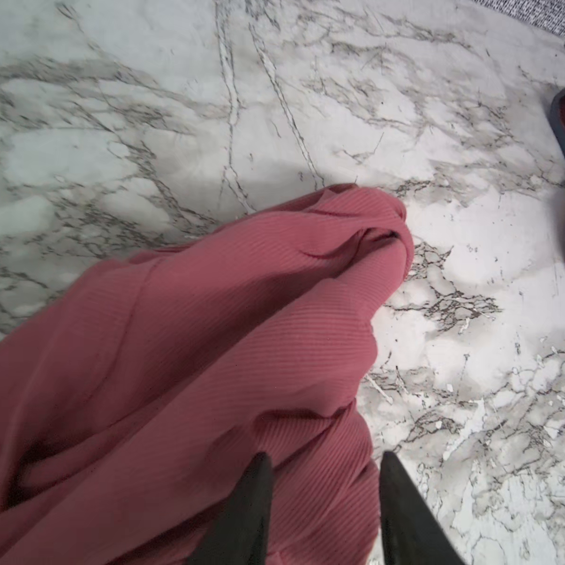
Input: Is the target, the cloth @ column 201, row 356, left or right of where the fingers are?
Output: Left.
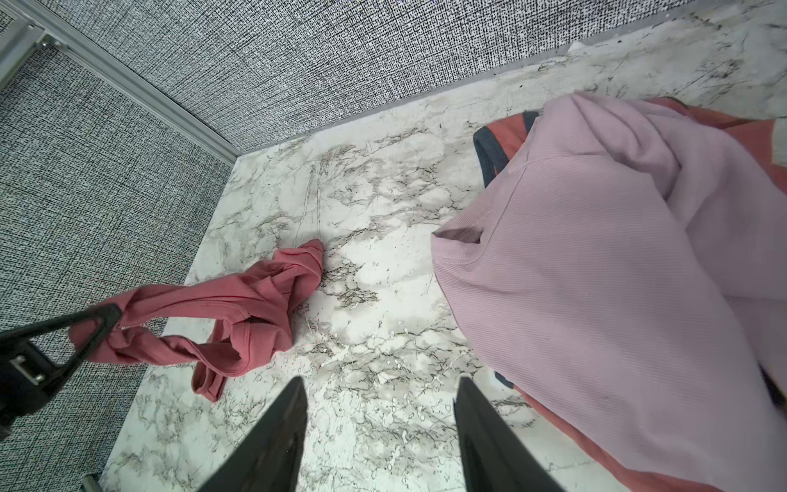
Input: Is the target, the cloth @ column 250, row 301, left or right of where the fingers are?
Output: Left.
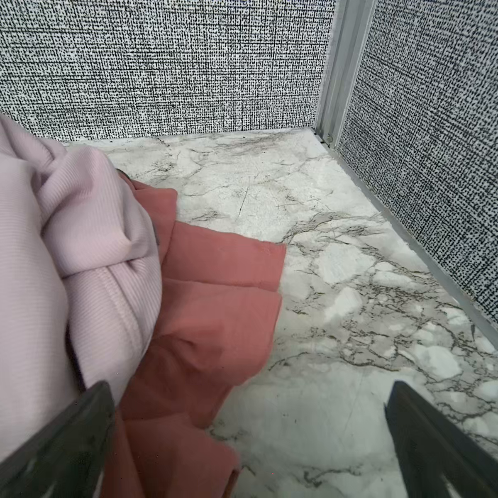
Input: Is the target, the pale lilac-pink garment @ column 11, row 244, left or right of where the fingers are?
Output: Left.
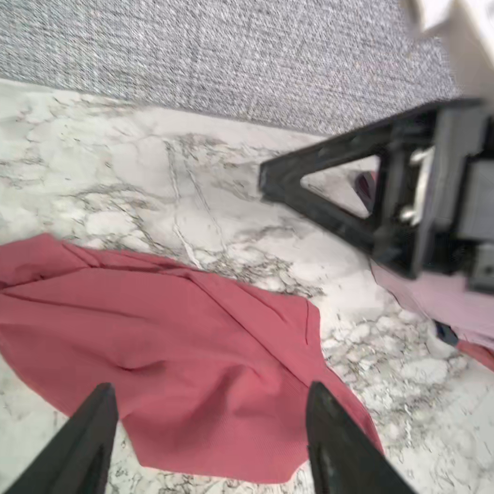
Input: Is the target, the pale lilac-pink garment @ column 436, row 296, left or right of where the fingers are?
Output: Right.
